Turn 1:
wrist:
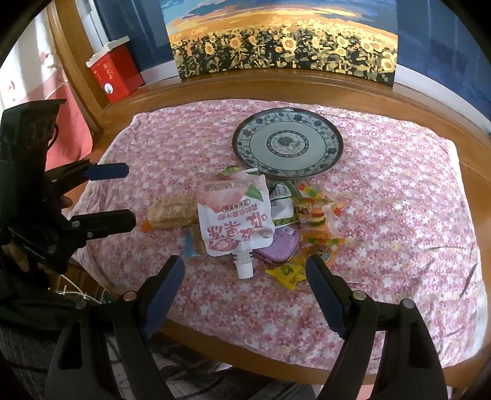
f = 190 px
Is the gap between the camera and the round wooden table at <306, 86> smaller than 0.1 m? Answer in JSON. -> {"estimate": false}
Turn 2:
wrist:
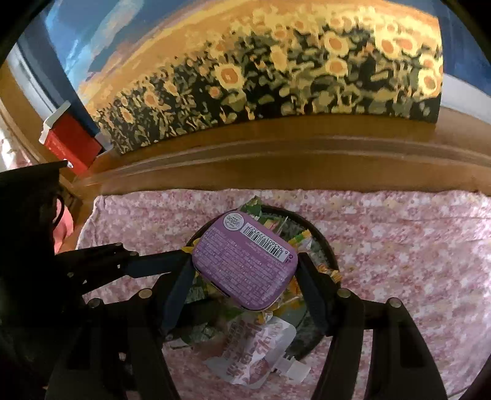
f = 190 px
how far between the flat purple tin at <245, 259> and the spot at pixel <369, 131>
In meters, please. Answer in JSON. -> {"estimate_m": 0.151}
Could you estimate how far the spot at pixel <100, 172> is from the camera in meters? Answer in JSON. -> {"estimate_m": 0.328}
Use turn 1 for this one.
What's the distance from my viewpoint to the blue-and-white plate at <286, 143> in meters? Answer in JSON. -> {"estimate_m": 0.288}
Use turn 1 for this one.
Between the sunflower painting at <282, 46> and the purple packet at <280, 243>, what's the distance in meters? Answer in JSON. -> {"estimate_m": 0.356}
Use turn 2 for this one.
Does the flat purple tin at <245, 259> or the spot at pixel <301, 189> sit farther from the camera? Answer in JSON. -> {"estimate": "spot at pixel <301, 189>"}
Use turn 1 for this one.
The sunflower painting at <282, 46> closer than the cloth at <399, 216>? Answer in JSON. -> {"estimate": false}
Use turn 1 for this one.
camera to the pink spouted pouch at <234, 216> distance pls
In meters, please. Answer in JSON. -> {"estimate_m": 0.170}
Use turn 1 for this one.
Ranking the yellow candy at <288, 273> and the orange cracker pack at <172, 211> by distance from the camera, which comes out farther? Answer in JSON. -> {"estimate": "orange cracker pack"}
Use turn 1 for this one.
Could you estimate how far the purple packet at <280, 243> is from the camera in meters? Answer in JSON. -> {"estimate_m": 0.190}
